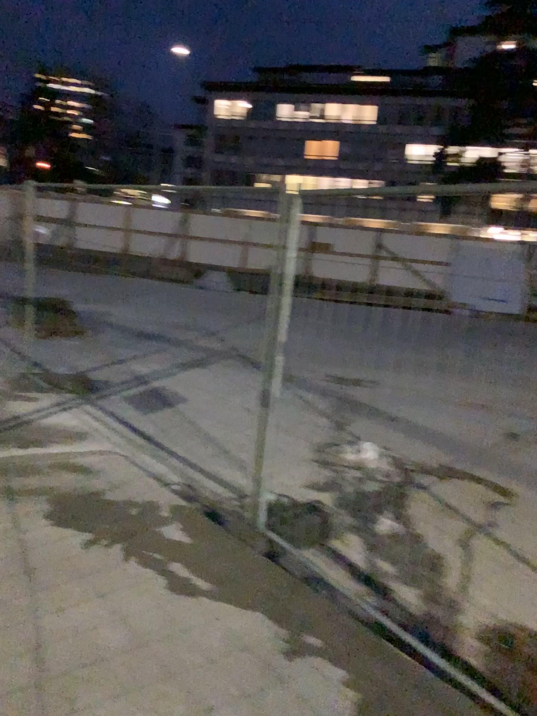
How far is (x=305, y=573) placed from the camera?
2900 mm

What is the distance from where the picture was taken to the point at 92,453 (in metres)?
4.32

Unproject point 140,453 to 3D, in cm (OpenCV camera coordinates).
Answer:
(-94, 76, 440)

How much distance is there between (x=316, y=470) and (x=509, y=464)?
1.62 m

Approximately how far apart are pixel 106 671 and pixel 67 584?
0.63 meters

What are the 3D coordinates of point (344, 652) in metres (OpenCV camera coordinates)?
(0.30, 1.17, 2.30)

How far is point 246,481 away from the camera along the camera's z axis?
4027 millimetres

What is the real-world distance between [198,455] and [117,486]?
0.76 metres

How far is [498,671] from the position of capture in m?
2.50

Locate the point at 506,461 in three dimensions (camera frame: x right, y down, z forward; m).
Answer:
(1.93, 0.90, 4.80)

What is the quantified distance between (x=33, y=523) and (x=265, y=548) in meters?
1.25

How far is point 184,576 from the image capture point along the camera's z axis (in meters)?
2.73

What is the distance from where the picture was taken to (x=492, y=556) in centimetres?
346

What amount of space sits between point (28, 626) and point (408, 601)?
5.69 ft

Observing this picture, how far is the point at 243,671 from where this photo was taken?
83.0 inches

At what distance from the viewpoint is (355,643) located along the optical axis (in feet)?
7.78

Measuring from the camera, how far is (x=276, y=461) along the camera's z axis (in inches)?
176
